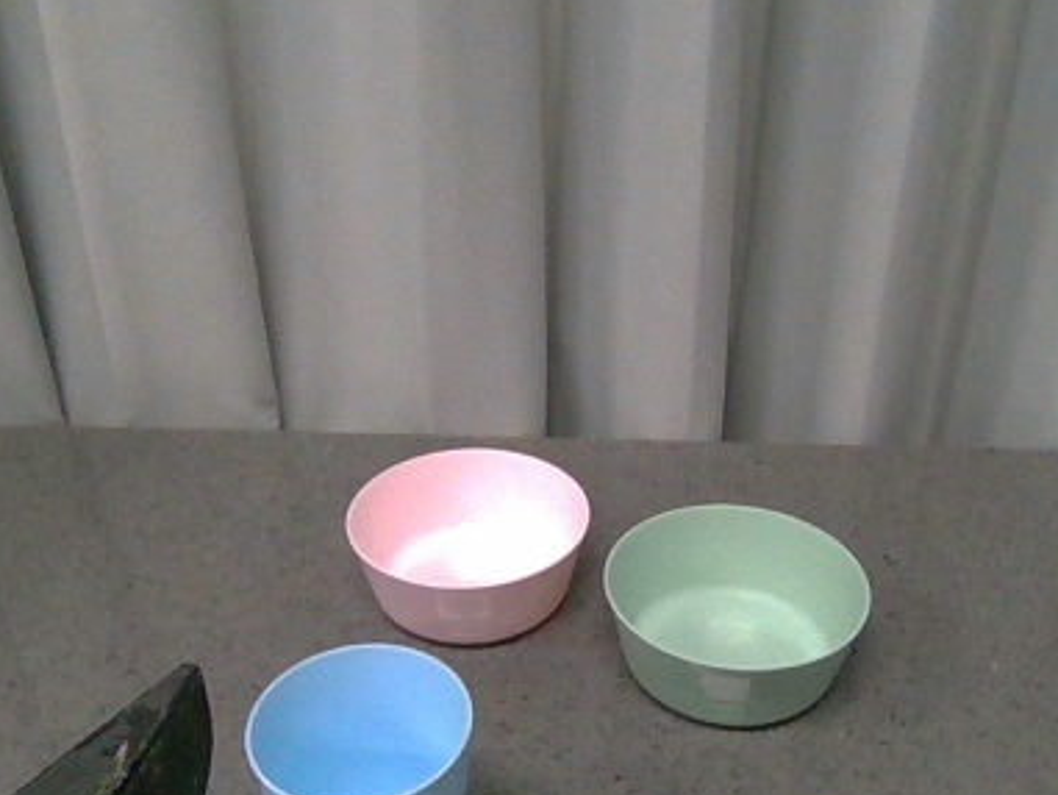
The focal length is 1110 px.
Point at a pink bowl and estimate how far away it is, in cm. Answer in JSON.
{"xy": [467, 537], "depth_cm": 59.9}
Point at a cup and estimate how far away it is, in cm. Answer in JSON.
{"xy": [356, 740], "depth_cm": 41.6}
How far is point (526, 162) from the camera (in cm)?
62.5
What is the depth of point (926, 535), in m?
0.617
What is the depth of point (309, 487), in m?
0.658
